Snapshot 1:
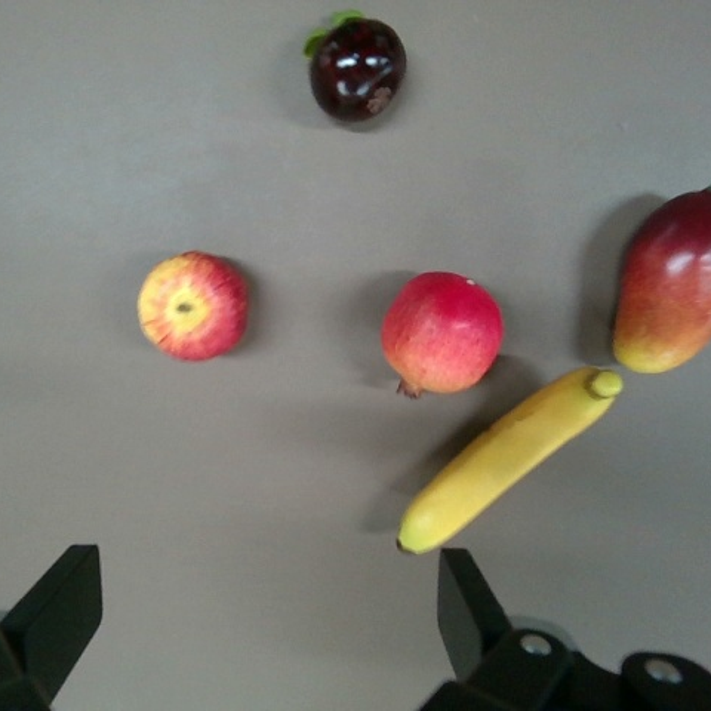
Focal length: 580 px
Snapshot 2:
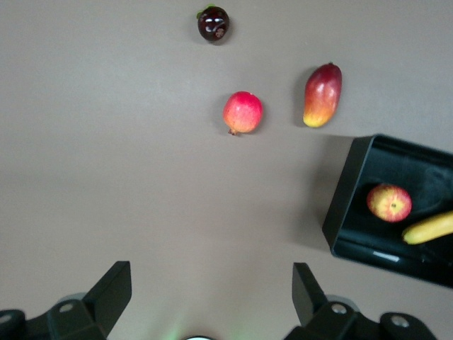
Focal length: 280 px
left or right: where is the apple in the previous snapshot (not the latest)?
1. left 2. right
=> 1.
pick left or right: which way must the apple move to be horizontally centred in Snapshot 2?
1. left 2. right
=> 1.
